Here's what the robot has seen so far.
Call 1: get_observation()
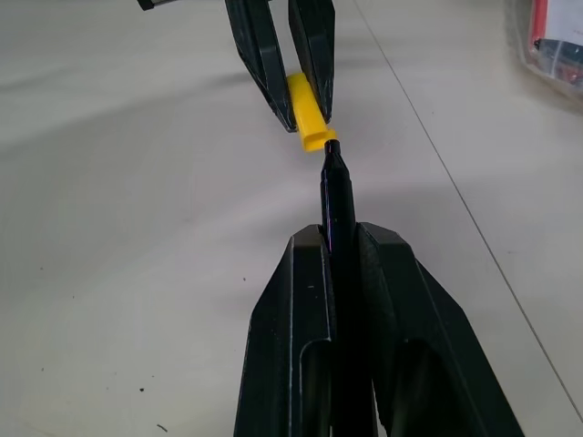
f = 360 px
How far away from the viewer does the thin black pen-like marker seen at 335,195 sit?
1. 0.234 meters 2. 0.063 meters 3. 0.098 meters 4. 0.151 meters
3. 0.098 meters
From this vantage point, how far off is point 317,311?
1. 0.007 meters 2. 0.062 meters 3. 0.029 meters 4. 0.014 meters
2. 0.062 meters
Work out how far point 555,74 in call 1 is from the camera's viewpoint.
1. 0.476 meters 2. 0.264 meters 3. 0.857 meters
2. 0.264 meters
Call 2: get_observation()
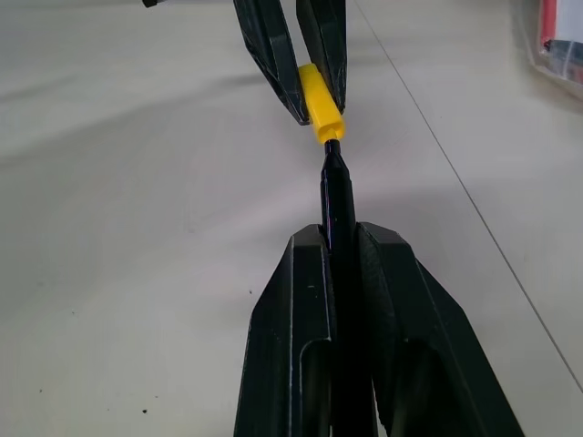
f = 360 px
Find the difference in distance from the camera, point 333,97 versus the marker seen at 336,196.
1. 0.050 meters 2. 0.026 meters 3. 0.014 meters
2. 0.026 meters
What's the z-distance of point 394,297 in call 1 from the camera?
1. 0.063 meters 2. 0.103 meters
1. 0.063 meters
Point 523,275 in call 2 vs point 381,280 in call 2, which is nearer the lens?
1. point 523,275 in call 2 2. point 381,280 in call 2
2. point 381,280 in call 2
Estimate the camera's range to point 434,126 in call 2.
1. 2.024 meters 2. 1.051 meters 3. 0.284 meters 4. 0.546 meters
3. 0.284 meters
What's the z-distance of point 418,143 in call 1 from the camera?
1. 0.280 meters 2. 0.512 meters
1. 0.280 meters
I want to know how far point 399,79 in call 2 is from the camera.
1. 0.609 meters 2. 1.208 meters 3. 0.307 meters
3. 0.307 meters
